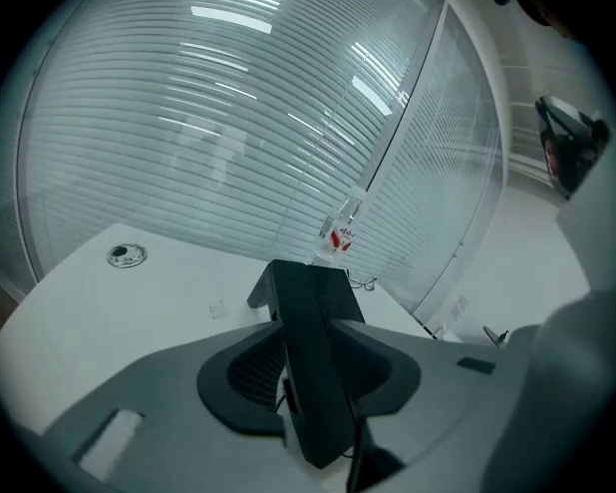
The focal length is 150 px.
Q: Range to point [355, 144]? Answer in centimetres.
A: 35.1 cm
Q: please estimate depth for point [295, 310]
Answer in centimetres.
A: 13.5 cm
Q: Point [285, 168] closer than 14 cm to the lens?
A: nope
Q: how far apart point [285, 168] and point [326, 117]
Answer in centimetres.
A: 16.3 cm
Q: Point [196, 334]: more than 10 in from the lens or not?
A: nope
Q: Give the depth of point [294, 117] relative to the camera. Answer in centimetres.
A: 27.8 cm
